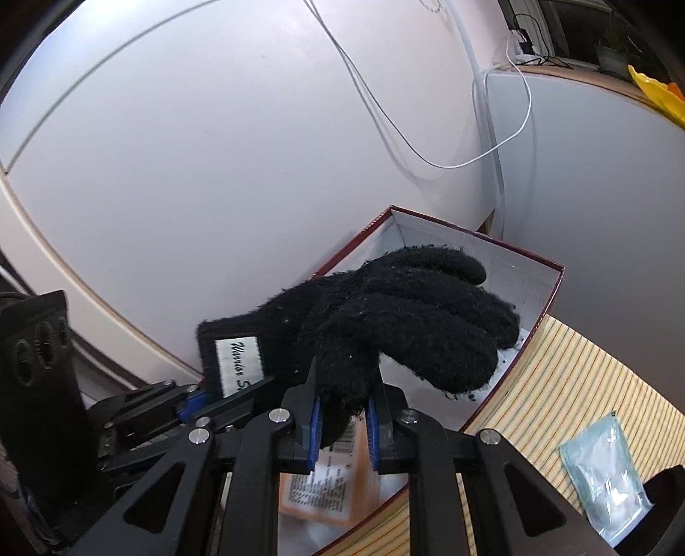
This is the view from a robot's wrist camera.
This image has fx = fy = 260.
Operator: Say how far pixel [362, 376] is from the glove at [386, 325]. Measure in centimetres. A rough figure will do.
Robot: 2
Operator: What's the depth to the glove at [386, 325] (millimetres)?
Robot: 86
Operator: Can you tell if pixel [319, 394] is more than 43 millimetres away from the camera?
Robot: yes
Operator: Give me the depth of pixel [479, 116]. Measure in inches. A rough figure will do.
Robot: 14
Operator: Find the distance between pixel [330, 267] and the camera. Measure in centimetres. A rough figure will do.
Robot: 25
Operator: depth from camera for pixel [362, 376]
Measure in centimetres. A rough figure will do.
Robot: 9
